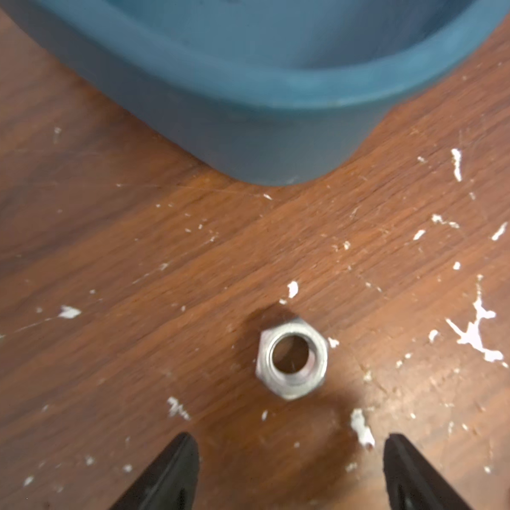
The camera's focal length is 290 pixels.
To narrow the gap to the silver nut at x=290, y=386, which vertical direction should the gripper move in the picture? up
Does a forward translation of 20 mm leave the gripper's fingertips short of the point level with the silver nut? no
